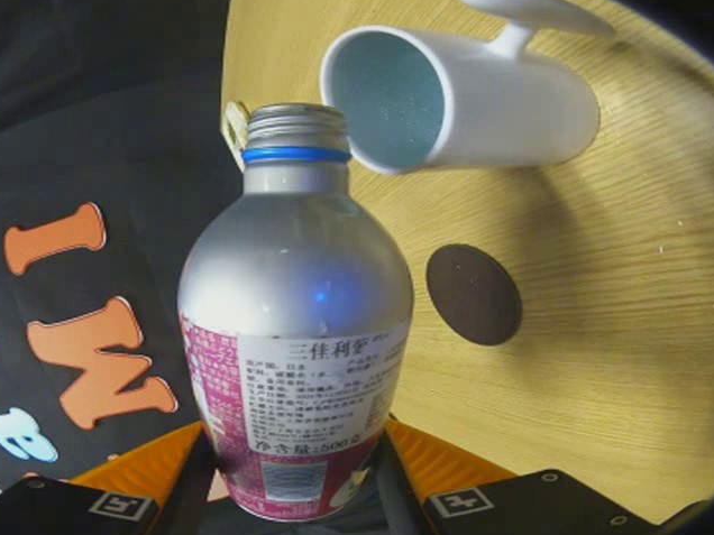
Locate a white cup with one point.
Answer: <461, 100>
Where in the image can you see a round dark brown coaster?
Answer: <474, 294>
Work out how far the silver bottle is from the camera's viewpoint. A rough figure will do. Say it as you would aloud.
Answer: Eight centimetres
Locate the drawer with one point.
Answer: Drawer not found
